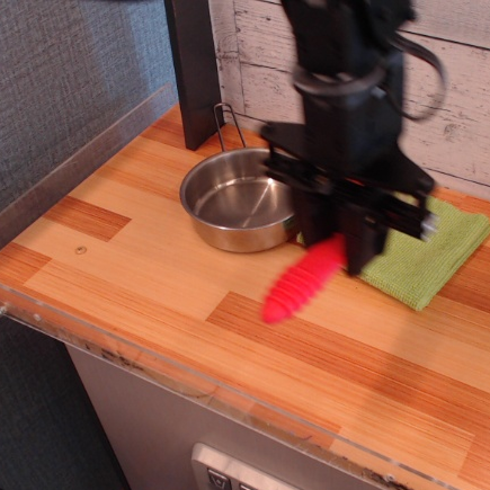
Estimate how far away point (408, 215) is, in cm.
32.5
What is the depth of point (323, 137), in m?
0.316
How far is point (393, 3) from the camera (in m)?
0.278
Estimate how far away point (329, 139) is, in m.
0.314
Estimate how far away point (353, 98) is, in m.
0.289
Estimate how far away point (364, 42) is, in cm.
28.4
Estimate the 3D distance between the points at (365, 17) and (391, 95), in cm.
5.8
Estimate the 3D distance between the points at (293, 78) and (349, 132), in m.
0.034
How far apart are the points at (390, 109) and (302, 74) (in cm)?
5.0
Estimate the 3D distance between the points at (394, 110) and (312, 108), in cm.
4.5
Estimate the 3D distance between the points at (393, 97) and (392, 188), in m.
0.045
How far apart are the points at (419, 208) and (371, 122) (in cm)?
4.6
